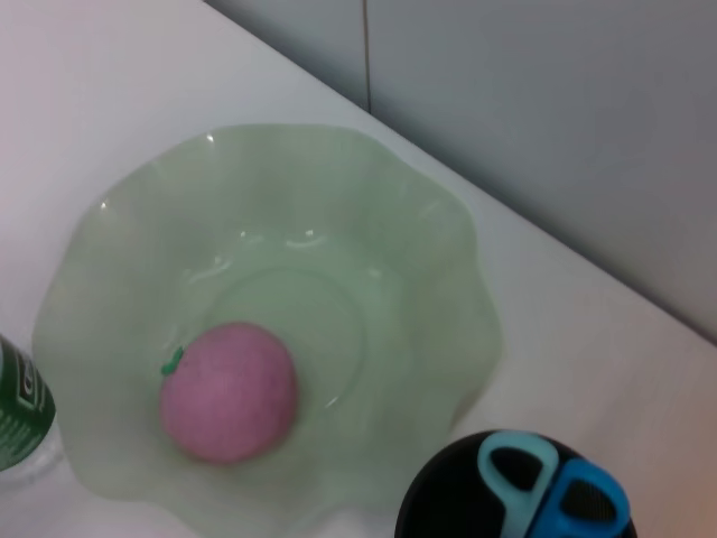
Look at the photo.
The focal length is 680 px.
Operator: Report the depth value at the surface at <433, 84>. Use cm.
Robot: 39.7cm, roughly.
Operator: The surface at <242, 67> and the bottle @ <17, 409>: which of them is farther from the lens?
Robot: The surface at <242, 67> is further.
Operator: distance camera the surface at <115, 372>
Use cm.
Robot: Roughly 34.2cm from the viewpoint.
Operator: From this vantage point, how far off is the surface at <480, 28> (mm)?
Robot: Estimated at 340mm.
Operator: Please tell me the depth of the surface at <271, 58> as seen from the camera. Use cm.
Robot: 46.8cm, roughly.
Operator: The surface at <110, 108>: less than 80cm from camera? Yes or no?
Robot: Yes
